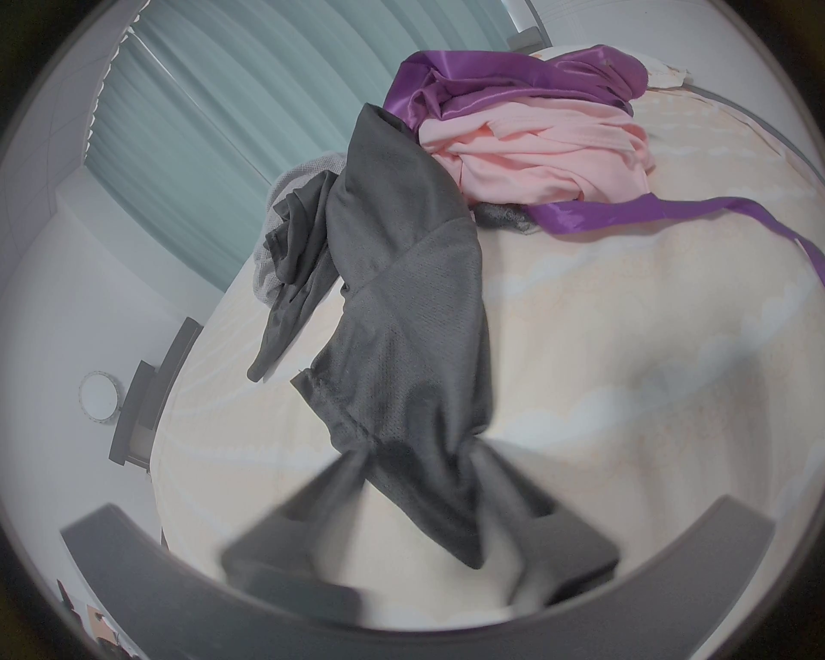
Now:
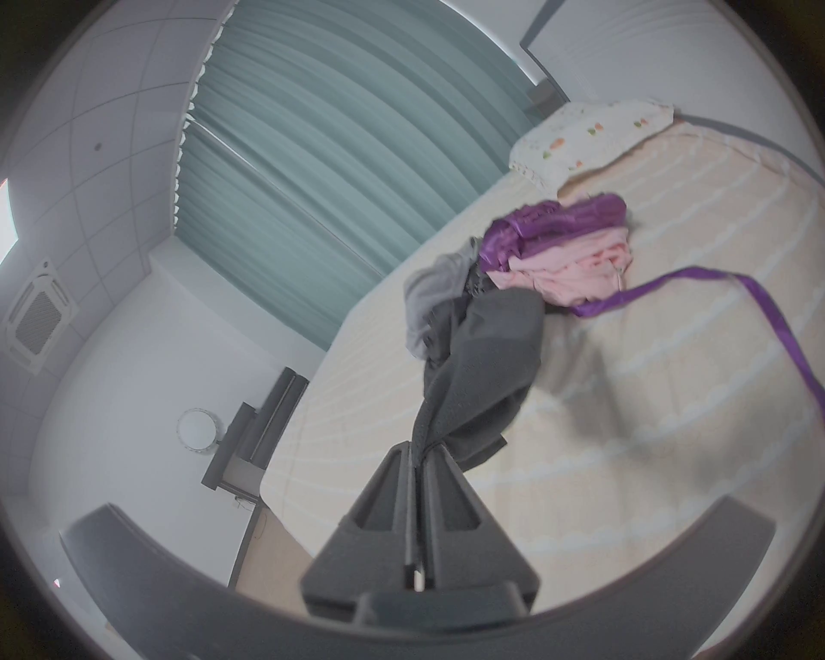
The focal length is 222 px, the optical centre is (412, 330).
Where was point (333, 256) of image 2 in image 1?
[244, 185]
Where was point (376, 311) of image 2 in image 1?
hidden
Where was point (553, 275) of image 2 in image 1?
[507, 143]
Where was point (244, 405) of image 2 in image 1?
[142, 364]
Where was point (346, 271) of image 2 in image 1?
[257, 205]
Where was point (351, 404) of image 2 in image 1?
[209, 369]
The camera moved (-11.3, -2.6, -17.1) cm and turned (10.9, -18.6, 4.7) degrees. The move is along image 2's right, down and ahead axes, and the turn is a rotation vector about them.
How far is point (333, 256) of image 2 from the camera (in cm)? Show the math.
Same point in image 1: (244, 185)
Lens distortion: too large to triangulate
Depth by eye ~ 183.5 cm
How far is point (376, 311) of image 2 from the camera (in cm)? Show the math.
Same point in image 1: hidden, so can't triangulate
Depth by eye ~ 112.8 cm
